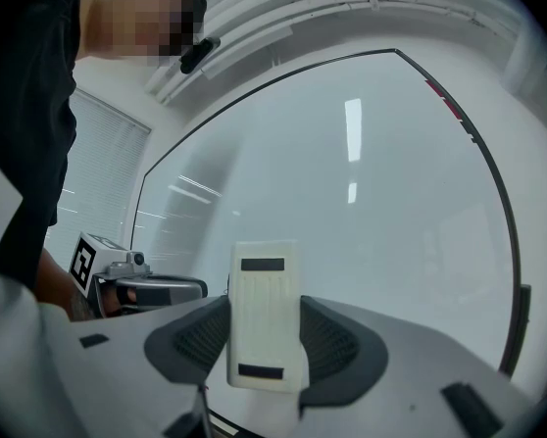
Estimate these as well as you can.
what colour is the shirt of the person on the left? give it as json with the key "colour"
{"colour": "black"}

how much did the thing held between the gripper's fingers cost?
can't tell from the photo

How much further from the lens than the eraser seen at x=264, y=313 is the point at x=350, y=168? In centimeters, please. Round it.
12 centimetres

Report the depth value at the point at x=257, y=334. In centimeters, please. Round it.
8 centimetres

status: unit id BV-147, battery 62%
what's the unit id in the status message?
BV-147

For this image, determine the depth of the point at x=315, y=143. In centimeters, please. Round it.
24 centimetres

What's the depth to the board seen at x=371, y=189? In centimeters, please. Round it.
19 centimetres

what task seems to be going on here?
probably wiping a whiteboard

